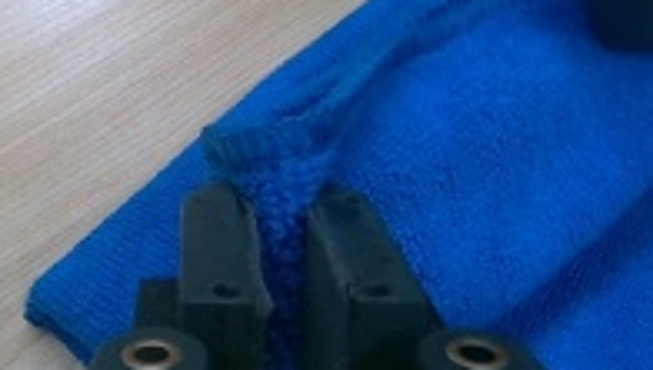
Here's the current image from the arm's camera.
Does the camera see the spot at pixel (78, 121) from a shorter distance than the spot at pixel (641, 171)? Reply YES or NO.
NO

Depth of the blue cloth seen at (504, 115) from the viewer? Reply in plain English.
The blue cloth seen at (504, 115) appears at a camera distance of 15.2cm.

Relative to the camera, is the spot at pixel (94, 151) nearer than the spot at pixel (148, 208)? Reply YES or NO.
NO

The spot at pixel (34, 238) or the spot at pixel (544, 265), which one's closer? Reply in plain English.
Checking the spot at pixel (544, 265) against the spot at pixel (34, 238), the one with less depth is the spot at pixel (544, 265).

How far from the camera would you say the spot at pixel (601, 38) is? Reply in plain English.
Relative to the camera, the spot at pixel (601, 38) sits at a depth of 16.6cm.

